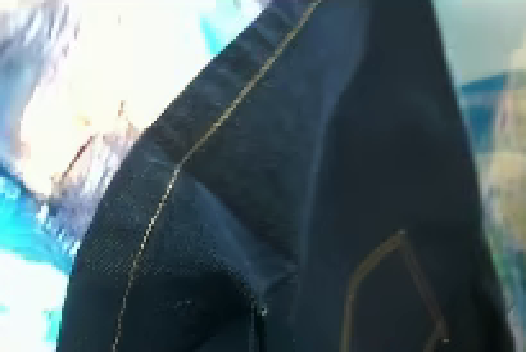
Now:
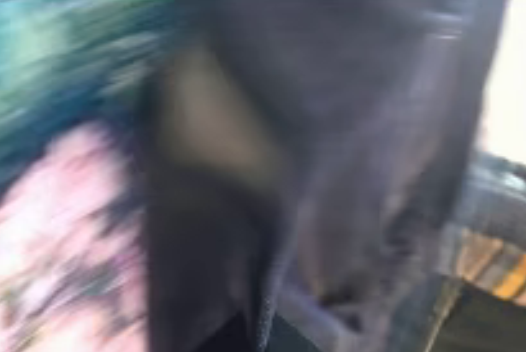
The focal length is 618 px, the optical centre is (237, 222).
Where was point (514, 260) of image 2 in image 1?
out of view
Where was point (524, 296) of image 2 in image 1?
out of view
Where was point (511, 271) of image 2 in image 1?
out of view
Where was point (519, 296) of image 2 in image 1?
out of view
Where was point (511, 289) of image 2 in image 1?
out of view
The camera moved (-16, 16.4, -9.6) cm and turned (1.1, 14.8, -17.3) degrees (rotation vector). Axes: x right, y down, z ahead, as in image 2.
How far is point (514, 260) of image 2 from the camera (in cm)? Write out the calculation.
Match in image 1: out of view, so can't triangulate
Estimated depth ≈ 121.1 cm
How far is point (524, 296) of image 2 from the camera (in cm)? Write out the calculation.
Match in image 1: out of view, so can't triangulate
Estimated depth ≈ 121.0 cm
